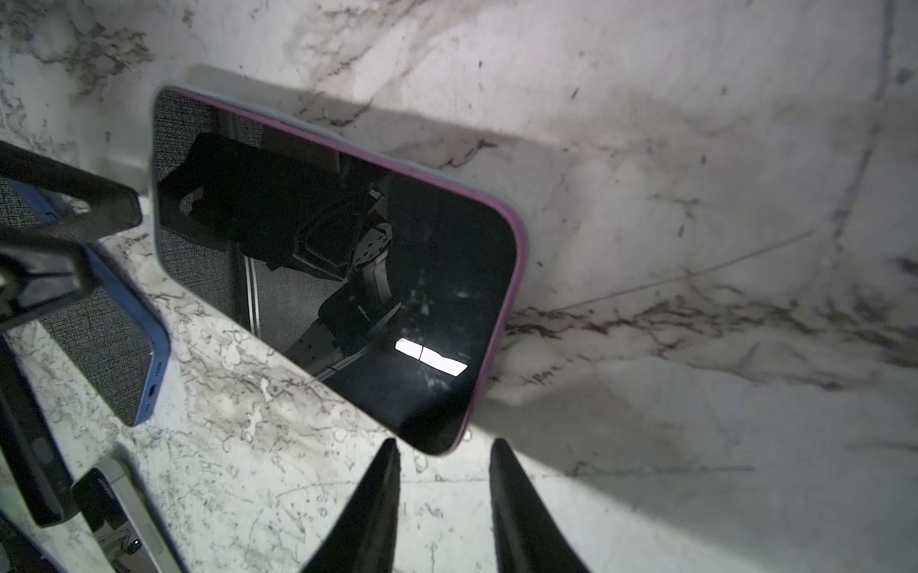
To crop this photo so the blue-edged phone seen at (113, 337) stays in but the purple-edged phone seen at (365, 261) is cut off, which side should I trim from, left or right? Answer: Right.
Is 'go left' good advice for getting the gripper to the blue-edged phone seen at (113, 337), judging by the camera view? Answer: Yes.
